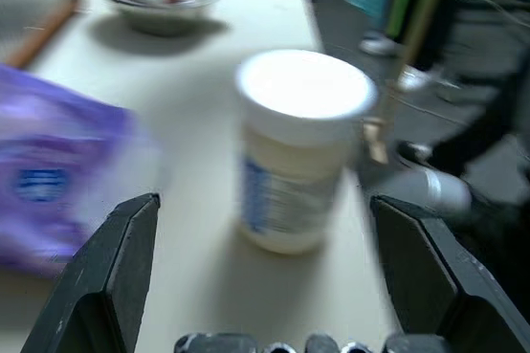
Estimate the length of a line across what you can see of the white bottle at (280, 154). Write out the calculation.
Actual size ≈ 11.2 cm
Edge pixels: (249, 236), (319, 54)
Apparent size = √((319 - 249)² + (236 - 54)²) = 195 px
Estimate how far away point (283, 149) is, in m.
0.181
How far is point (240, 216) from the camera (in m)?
0.237
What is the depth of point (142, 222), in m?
0.092
